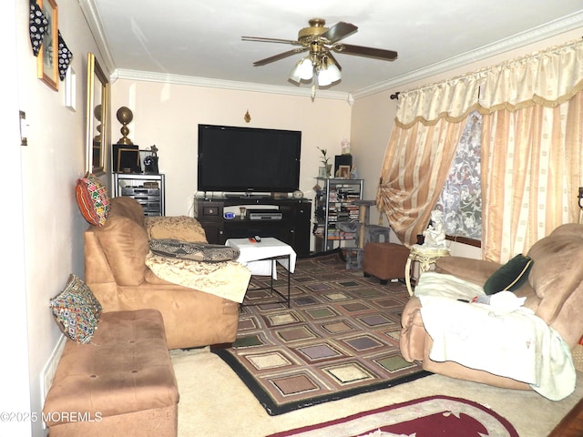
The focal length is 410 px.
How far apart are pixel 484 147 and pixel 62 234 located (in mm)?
3533

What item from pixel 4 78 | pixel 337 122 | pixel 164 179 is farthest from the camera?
pixel 337 122

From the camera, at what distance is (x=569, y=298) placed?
2396mm

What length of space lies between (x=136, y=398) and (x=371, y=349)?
1.88m

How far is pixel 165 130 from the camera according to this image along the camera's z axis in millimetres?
5465

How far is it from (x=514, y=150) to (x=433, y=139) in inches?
40.2

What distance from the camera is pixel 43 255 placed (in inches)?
73.3

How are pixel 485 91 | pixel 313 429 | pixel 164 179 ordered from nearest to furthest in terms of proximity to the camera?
pixel 313 429
pixel 485 91
pixel 164 179

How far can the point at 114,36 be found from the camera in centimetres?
381

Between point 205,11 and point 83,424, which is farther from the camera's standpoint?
point 205,11

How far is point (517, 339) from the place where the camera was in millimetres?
2328

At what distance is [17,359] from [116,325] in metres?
0.68

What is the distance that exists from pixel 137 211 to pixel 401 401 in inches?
106

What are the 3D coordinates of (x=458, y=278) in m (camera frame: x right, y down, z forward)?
(1.35, 0.48, 3.29)

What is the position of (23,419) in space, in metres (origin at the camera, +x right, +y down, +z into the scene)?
(-1.03, 0.77, 1.56)

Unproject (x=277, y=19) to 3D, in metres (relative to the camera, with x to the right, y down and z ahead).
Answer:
(-0.11, -1.60, 3.27)

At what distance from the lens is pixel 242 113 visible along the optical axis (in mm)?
5824

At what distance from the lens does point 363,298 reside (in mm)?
4227

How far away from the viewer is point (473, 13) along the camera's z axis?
3021 mm

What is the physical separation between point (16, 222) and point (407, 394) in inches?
87.0

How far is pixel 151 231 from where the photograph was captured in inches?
161

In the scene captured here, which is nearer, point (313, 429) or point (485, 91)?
point (313, 429)

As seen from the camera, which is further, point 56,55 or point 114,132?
point 114,132
